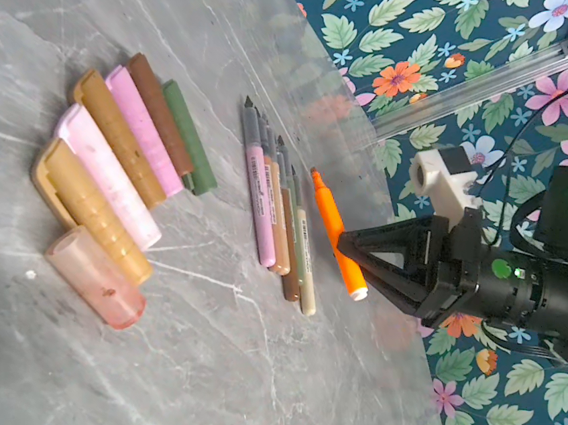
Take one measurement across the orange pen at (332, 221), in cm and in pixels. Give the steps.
Physical size ≈ 12.3 cm
Opposite edges: (312, 168), (361, 299)
Size in the image = √((361 - 312)² + (299 - 168)²) = 140 px
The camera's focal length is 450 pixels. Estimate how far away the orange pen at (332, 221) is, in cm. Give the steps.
Distance from the camera = focal length × physical size / size in the image = 450 × 12.3 / 140 = 39.5 cm
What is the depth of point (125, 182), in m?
0.182
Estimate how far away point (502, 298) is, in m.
0.339
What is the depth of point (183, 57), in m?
0.276
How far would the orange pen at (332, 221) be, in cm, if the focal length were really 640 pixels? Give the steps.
Distance from the camera = focal length × physical size / size in the image = 640 × 12.3 / 140 = 56.2 cm
